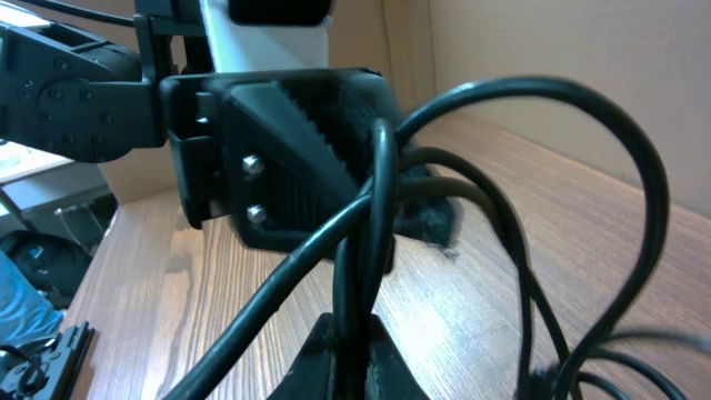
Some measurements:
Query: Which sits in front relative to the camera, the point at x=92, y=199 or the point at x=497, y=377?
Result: The point at x=497, y=377 is in front.
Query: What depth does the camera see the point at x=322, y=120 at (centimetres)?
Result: Close to 14 cm.
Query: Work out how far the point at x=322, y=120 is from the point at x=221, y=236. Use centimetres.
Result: The distance is about 51 cm.
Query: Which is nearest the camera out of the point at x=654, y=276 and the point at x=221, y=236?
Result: The point at x=654, y=276 is nearer the lens.
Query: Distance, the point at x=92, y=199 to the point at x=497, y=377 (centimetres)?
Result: My estimate is 222 cm.
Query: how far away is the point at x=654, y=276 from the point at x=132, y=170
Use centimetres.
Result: Just about 90 cm.
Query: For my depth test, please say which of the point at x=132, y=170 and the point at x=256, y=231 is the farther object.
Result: I think the point at x=132, y=170.
